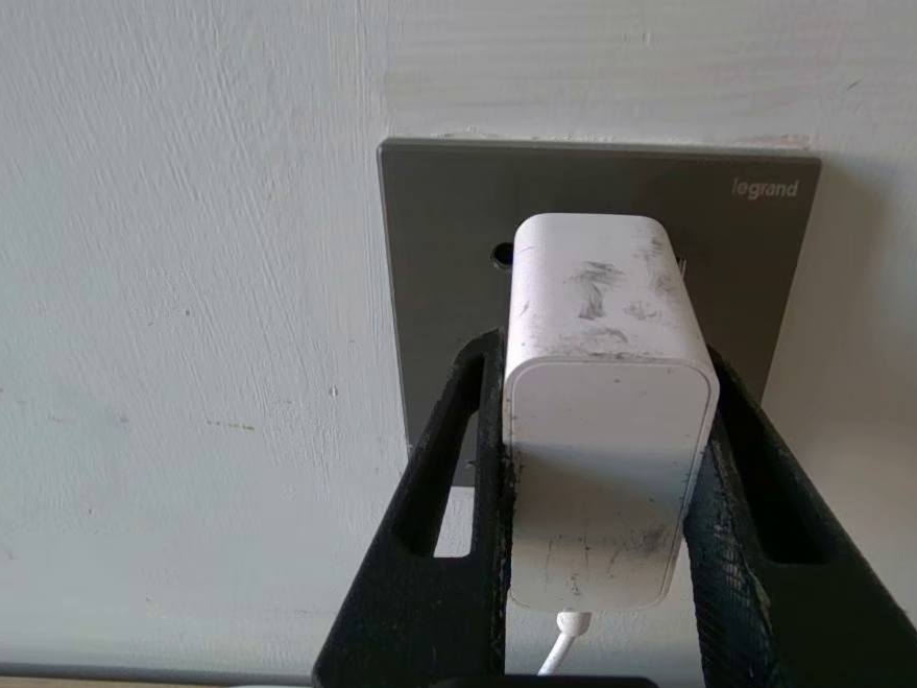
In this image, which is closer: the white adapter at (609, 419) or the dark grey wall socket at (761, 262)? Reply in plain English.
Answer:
Should be the white adapter.
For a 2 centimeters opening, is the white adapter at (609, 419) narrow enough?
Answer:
Nope.
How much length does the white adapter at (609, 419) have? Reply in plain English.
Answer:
It measures roughly 7.2 centimeters.
